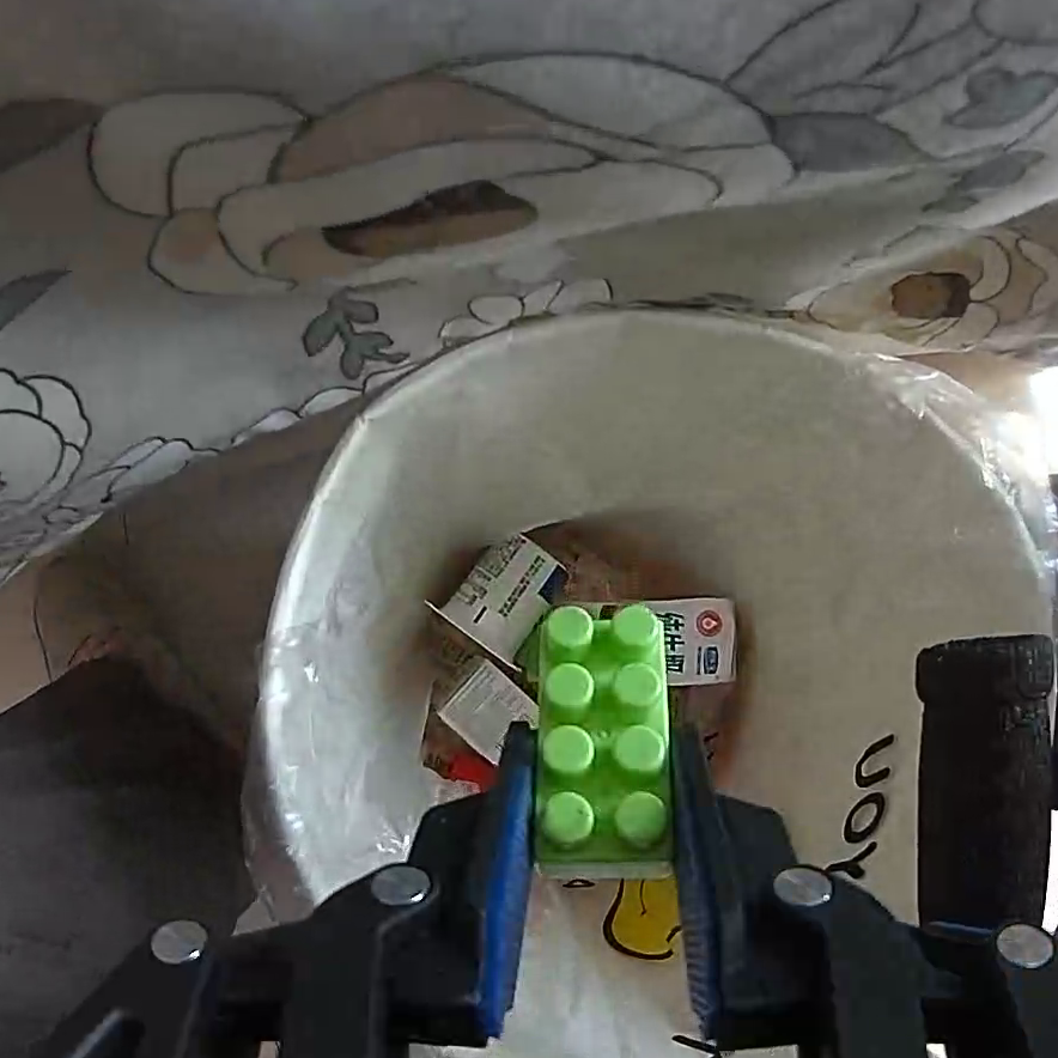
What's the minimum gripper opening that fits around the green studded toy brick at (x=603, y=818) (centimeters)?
2.0 centimeters.
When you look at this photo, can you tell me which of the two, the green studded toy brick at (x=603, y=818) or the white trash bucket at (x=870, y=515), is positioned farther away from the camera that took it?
The white trash bucket.
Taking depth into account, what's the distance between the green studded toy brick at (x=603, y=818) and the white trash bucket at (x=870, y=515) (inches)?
8.0 inches.
